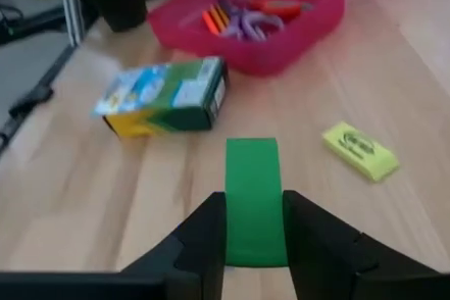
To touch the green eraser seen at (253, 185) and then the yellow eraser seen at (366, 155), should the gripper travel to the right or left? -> Right.
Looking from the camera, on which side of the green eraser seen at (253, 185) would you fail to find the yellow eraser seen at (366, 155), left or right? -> Left.
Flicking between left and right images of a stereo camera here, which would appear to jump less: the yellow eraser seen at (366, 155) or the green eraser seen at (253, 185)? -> The yellow eraser.
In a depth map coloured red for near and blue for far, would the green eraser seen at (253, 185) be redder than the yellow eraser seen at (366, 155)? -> Yes.
